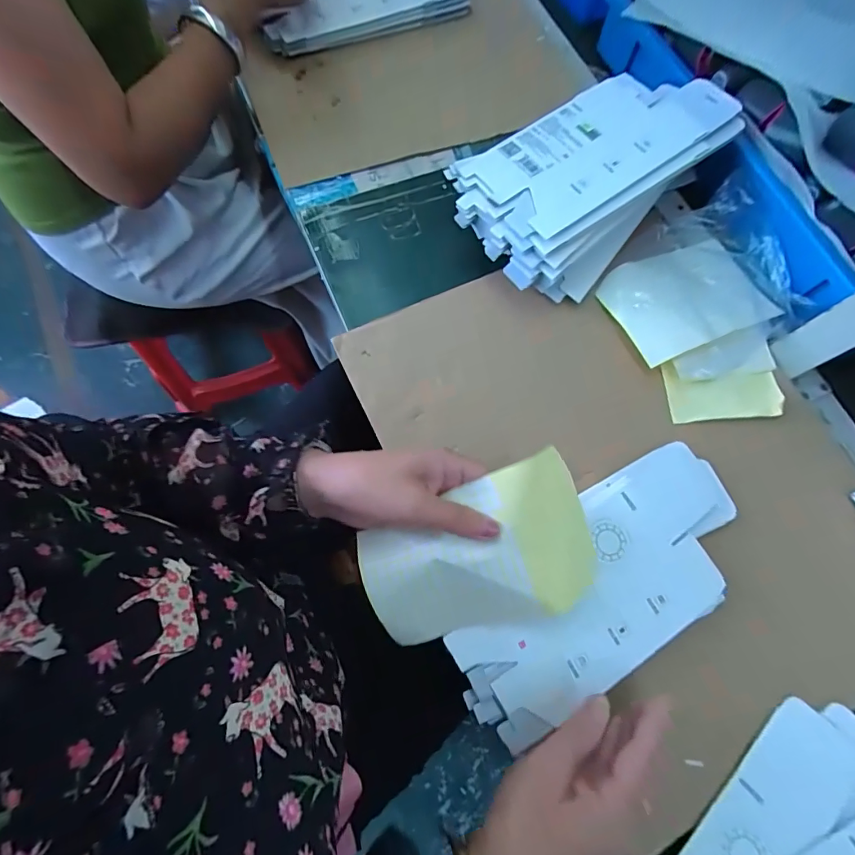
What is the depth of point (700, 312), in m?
0.457
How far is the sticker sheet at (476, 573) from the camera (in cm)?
34.4
